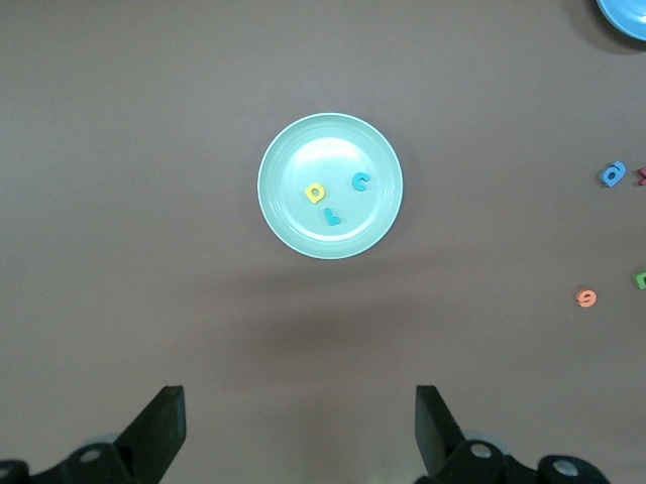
1. Distance the end effector must still advance to come level with the plate near column 330, row 184?
Approx. 39.9 cm
2. Work out how much the end effector should move sideways and vertically to point at the plate near column 330, row 184.
Right: 1.6 cm and up: 11.6 cm
